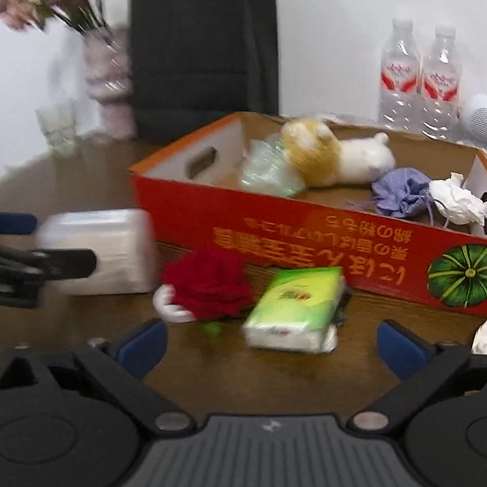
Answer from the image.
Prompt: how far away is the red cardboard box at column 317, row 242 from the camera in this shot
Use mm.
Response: It's about 242 millimeters away.

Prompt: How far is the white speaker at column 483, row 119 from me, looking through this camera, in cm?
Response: Close to 39.6 centimeters.

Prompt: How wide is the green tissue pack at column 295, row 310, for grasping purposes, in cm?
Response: Around 5.2 centimeters, I'd say.

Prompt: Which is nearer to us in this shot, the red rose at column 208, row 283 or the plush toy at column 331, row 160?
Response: The red rose is closer.

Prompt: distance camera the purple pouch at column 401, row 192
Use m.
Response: About 0.305 meters from the camera.

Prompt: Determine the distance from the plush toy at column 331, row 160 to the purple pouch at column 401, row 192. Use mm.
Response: It's about 83 millimeters.

